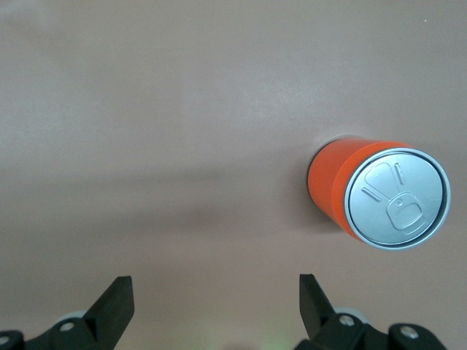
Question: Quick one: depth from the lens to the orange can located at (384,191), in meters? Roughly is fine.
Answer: 0.44m

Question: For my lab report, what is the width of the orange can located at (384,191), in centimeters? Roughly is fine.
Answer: 16cm

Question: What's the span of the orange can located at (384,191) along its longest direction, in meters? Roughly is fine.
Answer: 0.25m

